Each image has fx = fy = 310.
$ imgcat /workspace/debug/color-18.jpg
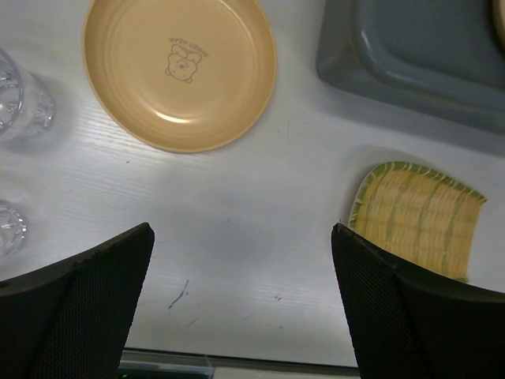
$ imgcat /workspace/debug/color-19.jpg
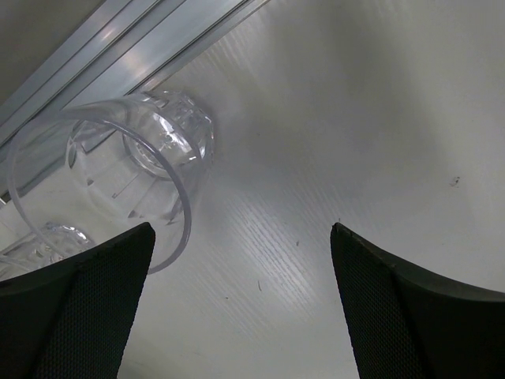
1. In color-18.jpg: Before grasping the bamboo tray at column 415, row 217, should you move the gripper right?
yes
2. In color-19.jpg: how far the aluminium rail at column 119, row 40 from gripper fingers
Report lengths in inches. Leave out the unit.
5.5
